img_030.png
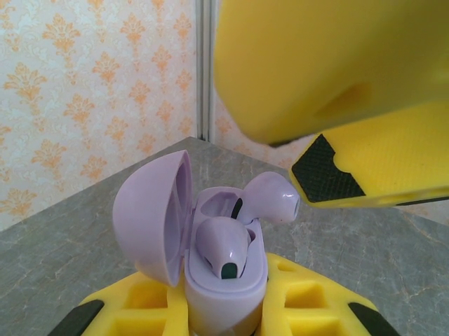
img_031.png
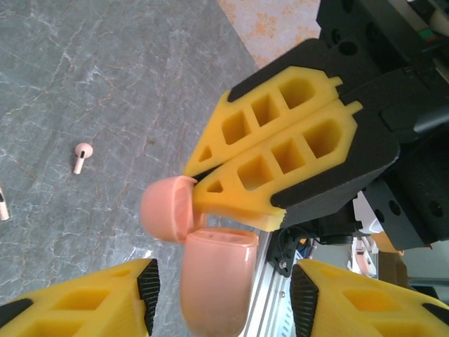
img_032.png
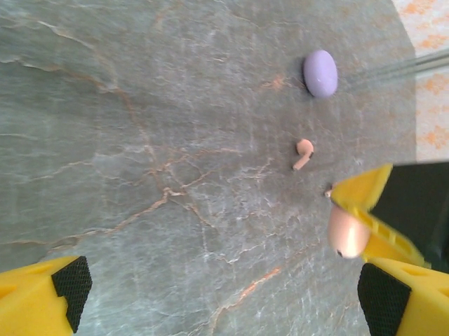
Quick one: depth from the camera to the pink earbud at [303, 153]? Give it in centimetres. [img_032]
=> Maybe 26.6 centimetres.
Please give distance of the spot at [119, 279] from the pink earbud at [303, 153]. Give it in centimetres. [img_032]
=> roughly 19.5 centimetres
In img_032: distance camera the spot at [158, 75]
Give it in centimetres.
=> About 16.7 centimetres from the camera.
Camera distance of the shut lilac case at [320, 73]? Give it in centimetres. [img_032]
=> Depth: 27.4 centimetres.
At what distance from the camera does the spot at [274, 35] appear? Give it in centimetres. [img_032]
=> 25.4 centimetres.
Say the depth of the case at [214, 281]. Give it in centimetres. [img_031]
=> Maybe 6.9 centimetres.
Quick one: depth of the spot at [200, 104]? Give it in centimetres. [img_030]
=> Somewhere near 77.0 centimetres.
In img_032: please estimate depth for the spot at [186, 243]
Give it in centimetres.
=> That's 17.5 centimetres.
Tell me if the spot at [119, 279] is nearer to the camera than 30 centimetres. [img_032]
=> Yes.
